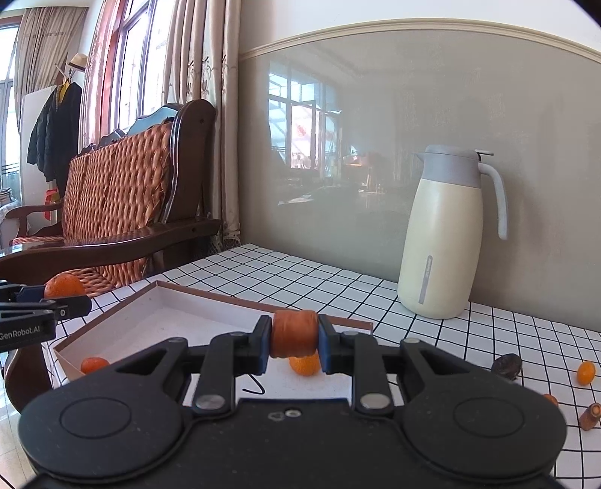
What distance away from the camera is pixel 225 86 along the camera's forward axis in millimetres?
646

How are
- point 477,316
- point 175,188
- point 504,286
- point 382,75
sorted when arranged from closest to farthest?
point 477,316 < point 504,286 < point 382,75 < point 175,188

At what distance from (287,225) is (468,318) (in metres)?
0.477

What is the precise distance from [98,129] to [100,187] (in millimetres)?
928

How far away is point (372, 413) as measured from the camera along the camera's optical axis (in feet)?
0.171

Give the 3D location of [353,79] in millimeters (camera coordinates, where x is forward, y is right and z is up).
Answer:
(513, 129, 383)

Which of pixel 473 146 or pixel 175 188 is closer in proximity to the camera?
pixel 473 146

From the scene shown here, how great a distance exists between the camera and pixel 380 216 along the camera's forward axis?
566 millimetres

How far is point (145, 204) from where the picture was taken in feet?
2.247

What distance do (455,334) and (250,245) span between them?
541 mm

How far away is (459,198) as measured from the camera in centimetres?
35.0

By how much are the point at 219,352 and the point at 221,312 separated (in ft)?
1.031

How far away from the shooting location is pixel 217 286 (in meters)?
0.505

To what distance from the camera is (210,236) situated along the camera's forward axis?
0.774 meters

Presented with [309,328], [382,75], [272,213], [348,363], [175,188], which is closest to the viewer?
[348,363]

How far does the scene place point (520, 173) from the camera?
372mm

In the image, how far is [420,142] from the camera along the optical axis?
0.476 m

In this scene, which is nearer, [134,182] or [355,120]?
[355,120]

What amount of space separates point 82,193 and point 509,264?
5.727 feet

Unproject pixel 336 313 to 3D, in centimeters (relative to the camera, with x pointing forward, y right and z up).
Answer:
(43.2, 6.7, -9.1)

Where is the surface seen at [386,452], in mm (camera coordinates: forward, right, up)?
(41, 17, -37)

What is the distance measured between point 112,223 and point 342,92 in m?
0.829

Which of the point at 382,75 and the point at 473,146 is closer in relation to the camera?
the point at 473,146
